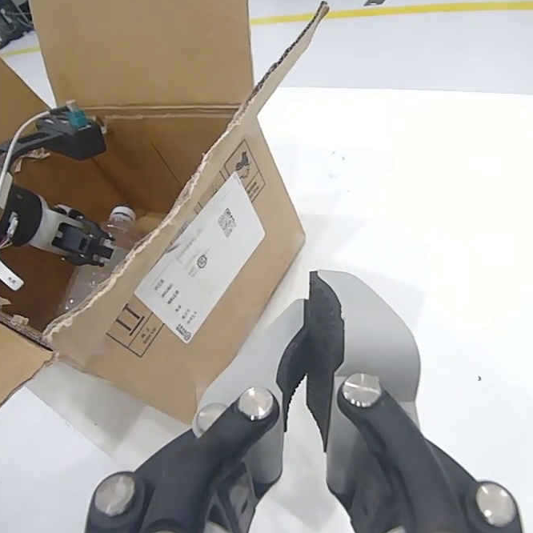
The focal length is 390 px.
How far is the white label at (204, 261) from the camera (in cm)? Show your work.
Real size ≈ 12.1 cm
Edges: (160, 318), (251, 203)
Size in the image = √((251 - 160)² + (318 - 203)²) = 147 px
Depth = focal length × real size / size in the image = 390 × 12.1 / 147 = 32.1 cm
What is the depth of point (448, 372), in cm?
32.0
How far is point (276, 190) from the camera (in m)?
0.351
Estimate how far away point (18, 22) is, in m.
3.911
